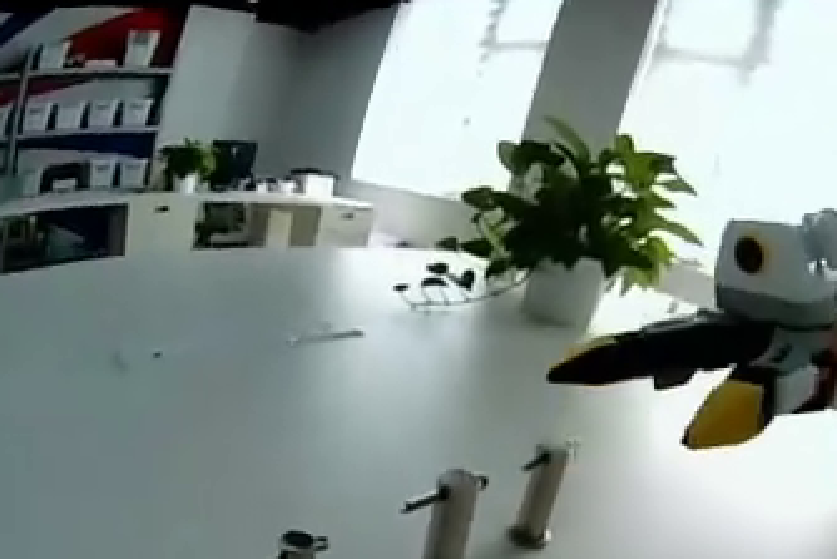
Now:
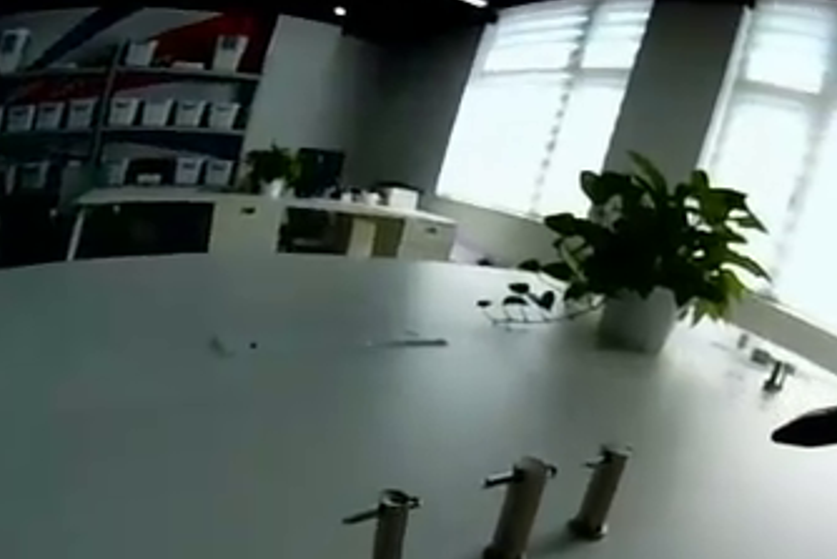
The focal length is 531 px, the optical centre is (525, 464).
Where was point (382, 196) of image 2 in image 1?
[297, 184]
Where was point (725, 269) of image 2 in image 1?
[653, 236]
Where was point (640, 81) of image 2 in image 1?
[558, 52]
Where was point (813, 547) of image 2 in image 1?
[770, 527]
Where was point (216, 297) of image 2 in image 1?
[122, 305]
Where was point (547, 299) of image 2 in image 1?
[467, 278]
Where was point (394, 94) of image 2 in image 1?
[307, 79]
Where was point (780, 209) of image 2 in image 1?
[707, 171]
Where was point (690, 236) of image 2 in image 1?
[615, 204]
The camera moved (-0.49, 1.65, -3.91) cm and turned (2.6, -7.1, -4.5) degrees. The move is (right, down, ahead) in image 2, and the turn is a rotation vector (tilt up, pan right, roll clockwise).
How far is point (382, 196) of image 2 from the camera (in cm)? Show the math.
Same point in image 1: (297, 184)
Lens distortion: too large to triangulate
Estimated depth ≈ 352.8 cm
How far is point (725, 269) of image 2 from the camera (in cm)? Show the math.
Same point in image 1: (653, 236)
Lens distortion: too large to triangulate
Estimated depth ≈ 90.3 cm
